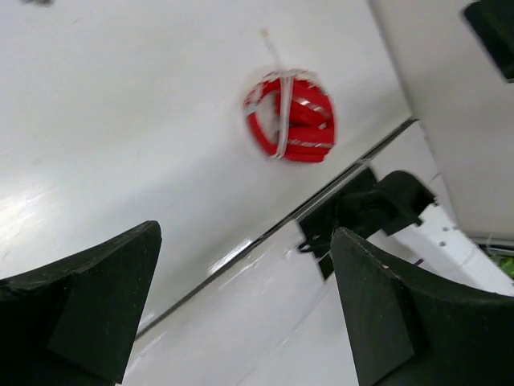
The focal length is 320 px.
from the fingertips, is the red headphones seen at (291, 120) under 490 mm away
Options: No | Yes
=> Yes
